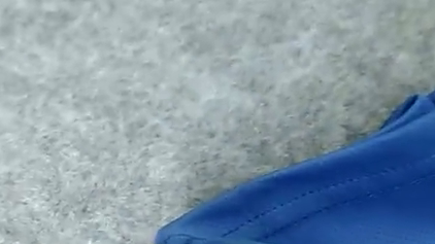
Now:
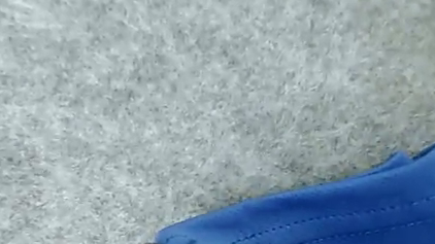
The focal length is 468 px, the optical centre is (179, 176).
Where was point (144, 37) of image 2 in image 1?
out of view
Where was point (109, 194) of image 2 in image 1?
[57, 132]
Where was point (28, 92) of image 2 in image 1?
out of view
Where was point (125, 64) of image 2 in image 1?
out of view
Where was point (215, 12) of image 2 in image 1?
out of view
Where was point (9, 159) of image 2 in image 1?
out of view
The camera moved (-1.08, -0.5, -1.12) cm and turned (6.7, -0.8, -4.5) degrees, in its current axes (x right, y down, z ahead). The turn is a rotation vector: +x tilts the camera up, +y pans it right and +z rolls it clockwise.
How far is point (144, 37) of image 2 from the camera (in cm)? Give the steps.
In image 1: out of view, so can't triangulate
Estimated depth ≈ 13.6 cm
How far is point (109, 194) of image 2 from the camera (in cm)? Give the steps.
In image 1: (57, 132)
Lens distortion: small
Without the rotation = (57, 132) rotated by (-6.7, 0.8, 4.5) degrees = (66, 178)
Disparity in x = 66 − 109 = -43 px
Pixels from centre = 66 − 179 = -113 px
Depth = (focal length × move right − pixels from centre × move ahead) ÷ disparity = (468 × (-1.08) − (-113) × (-1.12)) ÷ (-43) = (-505.44 − 126.56) ÷ (-43) = -632 ÷ (-43) = 14.7 cm
